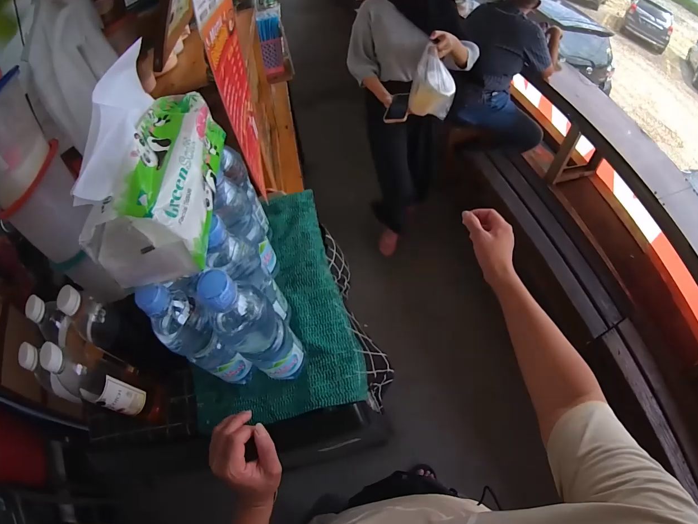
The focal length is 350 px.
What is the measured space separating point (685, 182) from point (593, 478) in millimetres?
1790

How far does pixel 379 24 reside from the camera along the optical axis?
38.73 inches

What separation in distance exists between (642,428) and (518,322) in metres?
1.08

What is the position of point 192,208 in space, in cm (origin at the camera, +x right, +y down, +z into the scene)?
(-12.6, -4.0, 25.3)

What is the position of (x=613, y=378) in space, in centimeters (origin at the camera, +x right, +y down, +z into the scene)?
(97.2, 46.7, 97.0)

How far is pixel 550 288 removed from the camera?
1200 mm

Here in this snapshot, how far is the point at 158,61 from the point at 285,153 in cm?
67.6

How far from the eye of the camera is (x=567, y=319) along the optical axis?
1.13 meters

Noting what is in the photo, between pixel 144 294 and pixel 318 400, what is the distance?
25.8 cm

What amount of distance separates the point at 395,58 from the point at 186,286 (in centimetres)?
107.7

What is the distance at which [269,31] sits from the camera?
0.88m

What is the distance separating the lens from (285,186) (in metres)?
1.03

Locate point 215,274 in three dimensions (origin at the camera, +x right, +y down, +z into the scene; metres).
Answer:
(-0.117, 0.012, 0.285)

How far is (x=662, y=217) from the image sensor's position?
104.2cm

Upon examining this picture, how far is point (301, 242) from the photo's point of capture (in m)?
0.59

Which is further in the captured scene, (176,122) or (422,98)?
(422,98)

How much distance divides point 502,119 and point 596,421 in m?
1.77

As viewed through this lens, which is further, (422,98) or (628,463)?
(422,98)

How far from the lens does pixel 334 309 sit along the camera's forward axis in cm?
52.7

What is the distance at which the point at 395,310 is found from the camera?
5.670 ft
